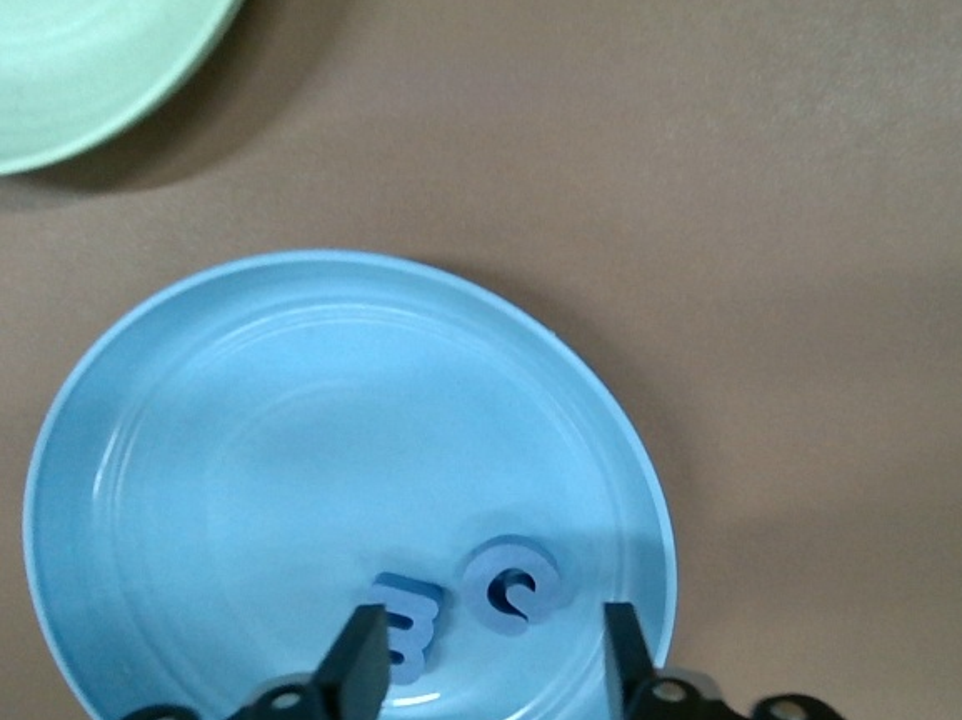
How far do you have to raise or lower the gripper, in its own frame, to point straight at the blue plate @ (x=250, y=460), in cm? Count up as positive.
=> 3.4
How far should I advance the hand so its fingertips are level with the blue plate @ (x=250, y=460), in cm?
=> 4.8
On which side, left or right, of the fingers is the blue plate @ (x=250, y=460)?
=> left
